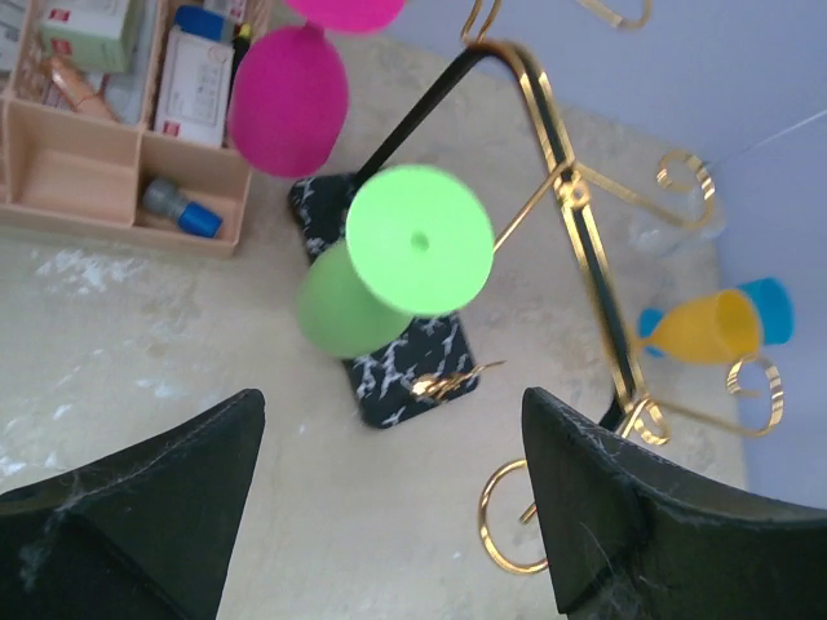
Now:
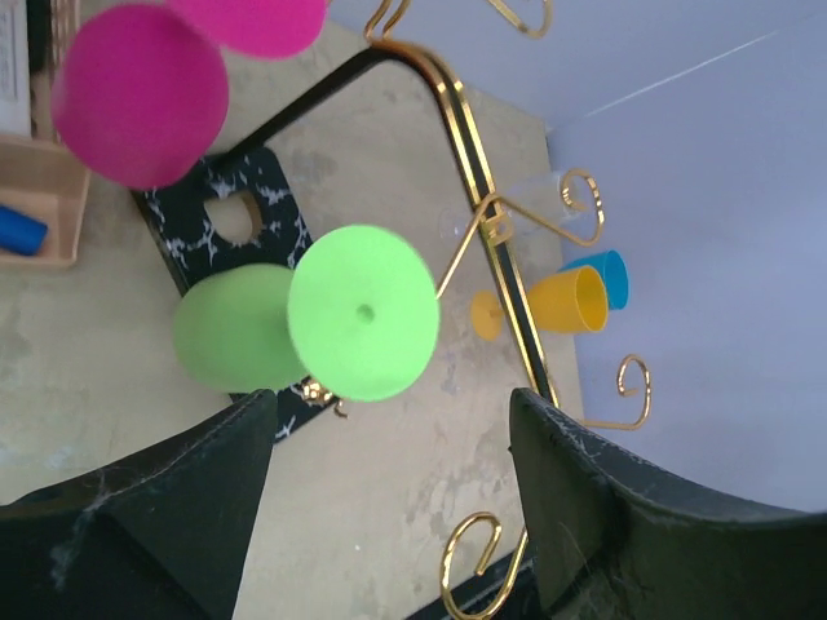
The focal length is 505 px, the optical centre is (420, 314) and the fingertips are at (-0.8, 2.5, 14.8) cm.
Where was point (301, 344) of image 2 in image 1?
[361, 266]
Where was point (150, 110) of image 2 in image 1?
[284, 107]
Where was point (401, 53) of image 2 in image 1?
[489, 50]
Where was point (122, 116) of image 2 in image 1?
[265, 113]
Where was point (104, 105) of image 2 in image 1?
[254, 105]
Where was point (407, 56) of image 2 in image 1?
[494, 51]
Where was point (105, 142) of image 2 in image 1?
[255, 137]
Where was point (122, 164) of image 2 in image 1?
[267, 157]
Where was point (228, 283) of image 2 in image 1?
[331, 251]
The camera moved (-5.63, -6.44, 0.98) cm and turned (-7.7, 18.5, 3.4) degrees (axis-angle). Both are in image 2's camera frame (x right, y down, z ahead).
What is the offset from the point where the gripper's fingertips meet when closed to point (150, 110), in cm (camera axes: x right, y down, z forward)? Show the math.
In image 1: (284, 107)
Lens distortion: small
With the camera's turn undone = (284, 107) rotated by (7.7, -18.5, -3.4) degrees = (46, -7)
Shift in y = -7 − 110 = -117 px
Pixels from centre = -7 − 314 = -321 px
Depth = (focal length × move down − pixels from centre × move ahead) ÷ shift = (505 × (-6.44) − (-321) × 0.98) ÷ (-117) = (-3252.2 − (-314.58)) ÷ (-117) = -2937.62 ÷ (-117) = 25.1 cm
Right of the camera ≈ -13.6 cm
Down from the camera ≈ -10.3 cm
From the fingertips = (right, down, depth) − fingertips = (-13.6, -10.3, 25.1) − (-0.8, 2.5, 14.8) = (-12.8, -12.8, 10.3) cm
Would the fingertips close on that exact spot? no
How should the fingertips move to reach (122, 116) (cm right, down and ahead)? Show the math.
In image 1: (265, 113)
Lens distortion: small
With the camera's turn undone = (265, 113) rotated by (7.7, -18.5, -3.4) degrees = (19, -1)
Shift in y = -1 − 116 = -117 px
Pixels from centre = -1 − 314 = -315 px
Depth = (focal length × move down − pixels from centre × move ahead) ÷ shift = (505 × (-6.44) − (-315) × 0.98) ÷ (-117) = (-3252.2 − (-308.7)) ÷ (-117) = -2943.5 ÷ (-117) = 25.2 cm
Right of the camera ≈ -15.2 cm
Down from the camera ≈ -10.0 cm
From the fingertips = (right, down, depth) − fingertips = (-15.2, -10.0, 25.2) − (-0.8, 2.5, 14.8) = (-14.4, -12.5, 10.4) cm
Would the fingertips close on that exact spot? no
